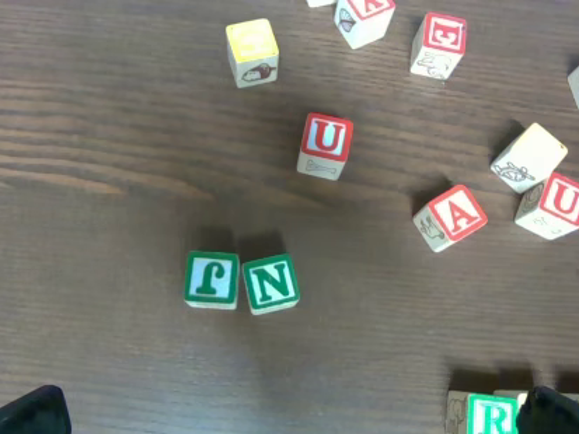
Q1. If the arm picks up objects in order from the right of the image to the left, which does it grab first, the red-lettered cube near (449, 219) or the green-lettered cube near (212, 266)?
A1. The red-lettered cube.

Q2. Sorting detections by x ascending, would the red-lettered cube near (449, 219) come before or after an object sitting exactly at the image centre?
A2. After.

